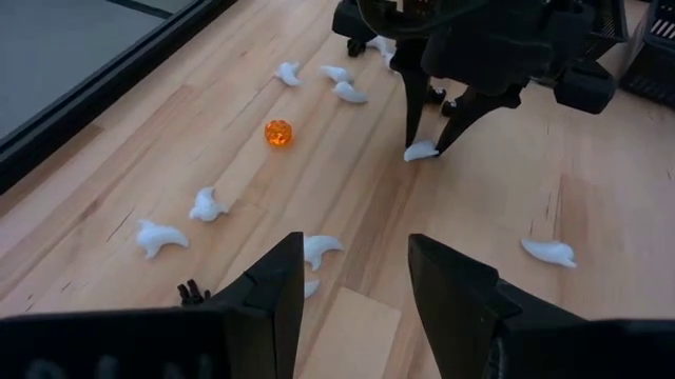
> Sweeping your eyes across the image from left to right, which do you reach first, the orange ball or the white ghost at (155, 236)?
The white ghost
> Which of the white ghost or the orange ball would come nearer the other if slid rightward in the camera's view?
The white ghost
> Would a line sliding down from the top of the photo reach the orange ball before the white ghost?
Yes
